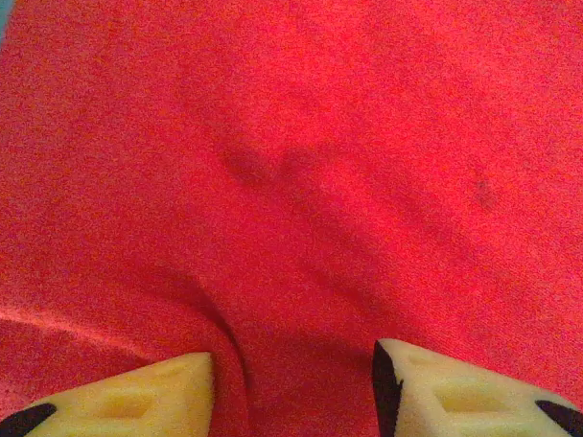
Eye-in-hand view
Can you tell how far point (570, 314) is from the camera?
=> 10.6 cm
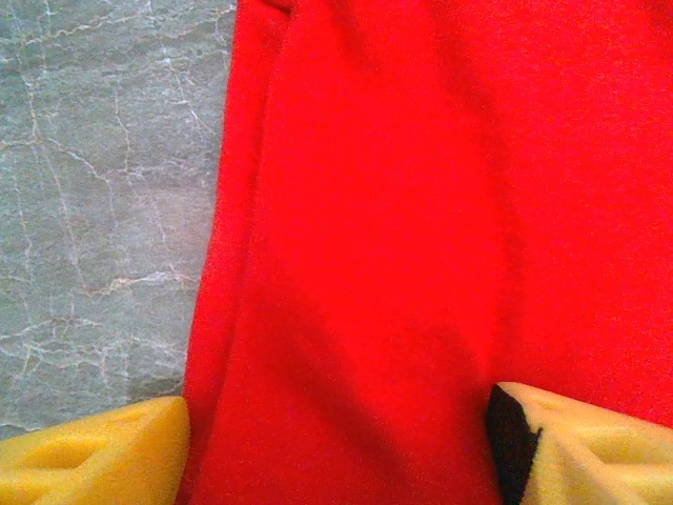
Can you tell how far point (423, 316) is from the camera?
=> 10.4 cm
